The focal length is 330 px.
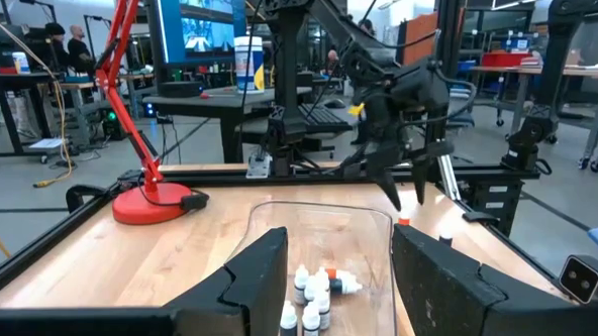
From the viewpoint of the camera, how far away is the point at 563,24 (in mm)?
672

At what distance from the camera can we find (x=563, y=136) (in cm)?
451.1

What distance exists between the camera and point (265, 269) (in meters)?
0.072

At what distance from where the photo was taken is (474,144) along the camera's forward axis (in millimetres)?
3792

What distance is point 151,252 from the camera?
498 mm

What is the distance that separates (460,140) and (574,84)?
1681mm

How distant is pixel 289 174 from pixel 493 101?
478.5cm

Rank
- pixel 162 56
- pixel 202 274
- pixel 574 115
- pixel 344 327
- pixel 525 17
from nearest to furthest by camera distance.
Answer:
1. pixel 344 327
2. pixel 202 274
3. pixel 162 56
4. pixel 574 115
5. pixel 525 17

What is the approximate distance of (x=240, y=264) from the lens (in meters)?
0.075

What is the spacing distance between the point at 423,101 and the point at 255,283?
18.41 inches

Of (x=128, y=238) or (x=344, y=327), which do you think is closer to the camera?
(x=344, y=327)

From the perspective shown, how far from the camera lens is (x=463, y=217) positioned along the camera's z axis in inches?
23.49

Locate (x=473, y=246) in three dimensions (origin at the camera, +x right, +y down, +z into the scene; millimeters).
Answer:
(274, 124, 503)

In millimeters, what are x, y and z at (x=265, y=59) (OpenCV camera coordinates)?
(-134, -432, 1312)

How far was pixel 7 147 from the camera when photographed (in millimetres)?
3712

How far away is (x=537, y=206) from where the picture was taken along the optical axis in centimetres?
258.1

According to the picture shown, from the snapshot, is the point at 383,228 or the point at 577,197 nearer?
the point at 383,228

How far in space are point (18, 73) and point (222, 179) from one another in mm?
3817

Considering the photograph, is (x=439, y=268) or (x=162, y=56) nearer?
(x=439, y=268)

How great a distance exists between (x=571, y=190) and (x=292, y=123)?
3.219 meters

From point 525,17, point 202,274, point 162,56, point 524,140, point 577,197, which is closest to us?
point 202,274

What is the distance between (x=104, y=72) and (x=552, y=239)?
8.622ft

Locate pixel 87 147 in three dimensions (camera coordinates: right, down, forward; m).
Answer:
(-2.396, -0.227, 3.736)
